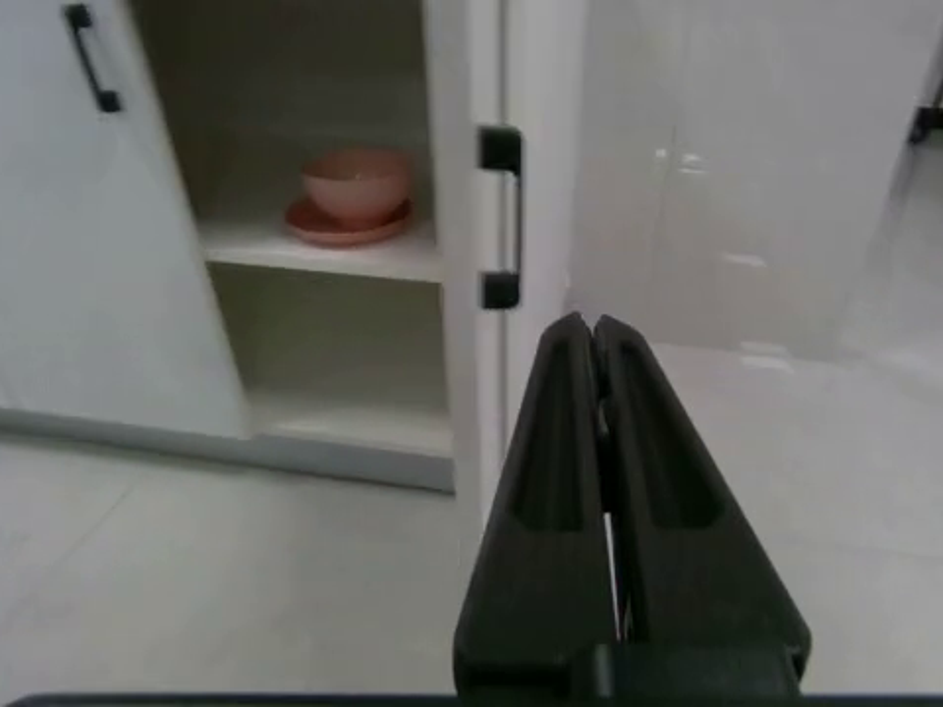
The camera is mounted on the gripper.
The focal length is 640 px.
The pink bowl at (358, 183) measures 13.0 cm across.
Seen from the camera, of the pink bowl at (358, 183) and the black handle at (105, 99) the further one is the pink bowl.
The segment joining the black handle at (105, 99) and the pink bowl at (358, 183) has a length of 26.4 cm.
